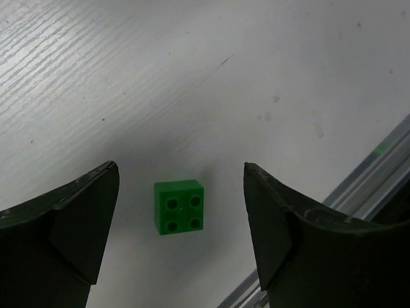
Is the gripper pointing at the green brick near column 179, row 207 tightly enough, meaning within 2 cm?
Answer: no
